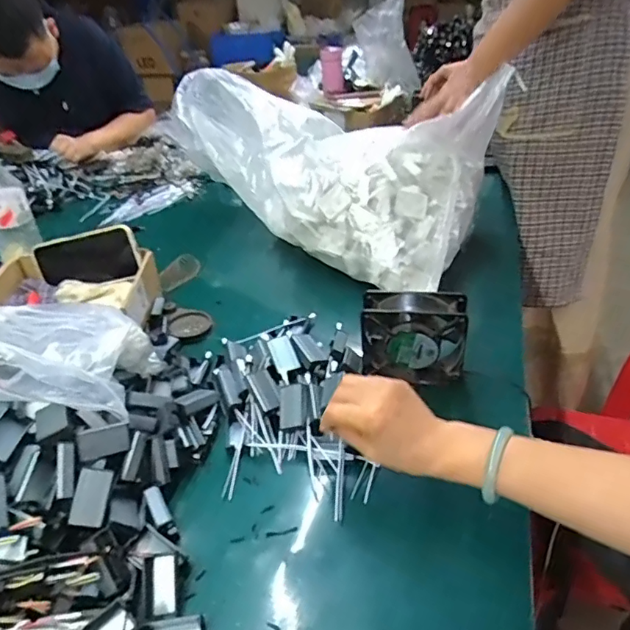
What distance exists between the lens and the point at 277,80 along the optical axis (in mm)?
1651

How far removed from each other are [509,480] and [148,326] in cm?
52.5

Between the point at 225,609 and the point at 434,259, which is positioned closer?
the point at 225,609

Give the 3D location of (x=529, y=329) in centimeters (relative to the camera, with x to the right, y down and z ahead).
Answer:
(46.6, 3.2, 115.6)

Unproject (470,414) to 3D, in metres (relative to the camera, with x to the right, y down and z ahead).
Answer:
(0.196, 0.125, 0.671)

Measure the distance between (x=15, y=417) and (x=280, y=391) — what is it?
272 millimetres

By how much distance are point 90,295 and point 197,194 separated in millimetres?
550

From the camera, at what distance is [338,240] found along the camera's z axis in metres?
0.83

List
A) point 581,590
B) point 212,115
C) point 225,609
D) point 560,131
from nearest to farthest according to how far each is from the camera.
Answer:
point 225,609
point 581,590
point 560,131
point 212,115

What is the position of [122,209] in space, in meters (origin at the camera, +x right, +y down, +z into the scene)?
(-0.426, -0.232, 1.177)

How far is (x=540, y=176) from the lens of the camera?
1000 mm

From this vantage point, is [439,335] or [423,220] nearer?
[439,335]

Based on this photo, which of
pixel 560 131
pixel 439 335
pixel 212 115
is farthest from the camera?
pixel 212 115

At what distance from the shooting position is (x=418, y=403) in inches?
20.06

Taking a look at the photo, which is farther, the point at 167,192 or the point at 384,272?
the point at 167,192

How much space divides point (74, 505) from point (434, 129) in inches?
27.26

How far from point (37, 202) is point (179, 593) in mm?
999

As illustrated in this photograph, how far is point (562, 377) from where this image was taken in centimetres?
120.8

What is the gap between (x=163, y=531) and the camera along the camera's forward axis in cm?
49.9

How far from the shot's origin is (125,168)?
4.485ft

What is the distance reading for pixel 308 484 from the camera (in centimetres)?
55.5

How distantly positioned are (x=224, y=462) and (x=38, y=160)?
95.0cm

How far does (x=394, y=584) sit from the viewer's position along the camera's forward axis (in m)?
0.47
